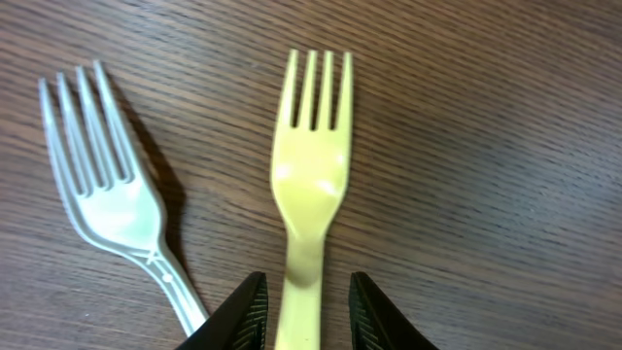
Operator: Please tell me if, in the camera image, the end effector must shift up or down to be aimed at the fork seen at (113,203).
Robot: Up.
Operator: Along the line the hand is pointing, how far ahead of the fingertips does the fork seen at (113,203) lie?
Robot: About 1.3 centimetres.
Operator: What left-right shift would put the TCP in line with the fork seen at (113,203)?
Robot: 6.1 centimetres to the left.
